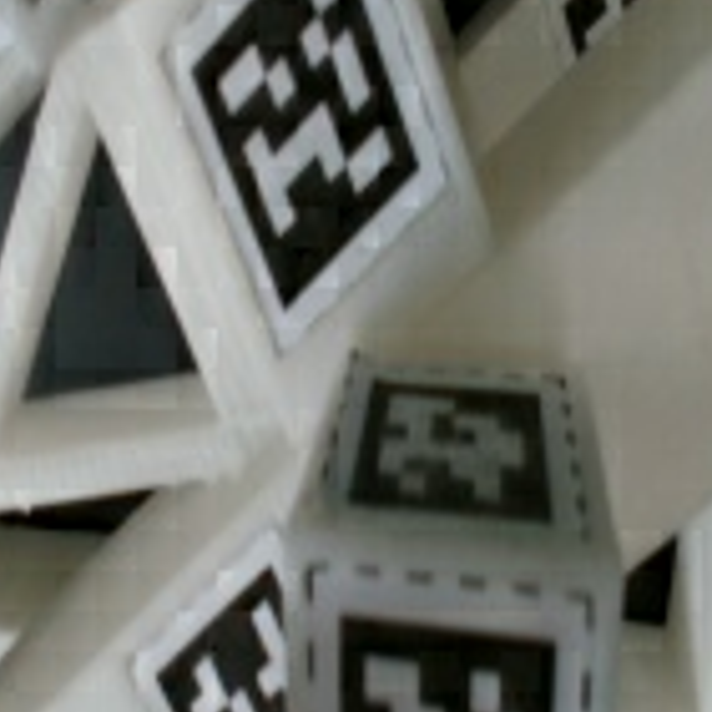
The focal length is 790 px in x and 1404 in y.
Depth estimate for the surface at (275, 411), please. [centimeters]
11.1 centimeters
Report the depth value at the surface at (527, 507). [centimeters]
7.3 centimeters
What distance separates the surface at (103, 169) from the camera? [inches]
7.9 inches
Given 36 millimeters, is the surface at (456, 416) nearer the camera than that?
No
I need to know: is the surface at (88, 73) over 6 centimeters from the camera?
Yes
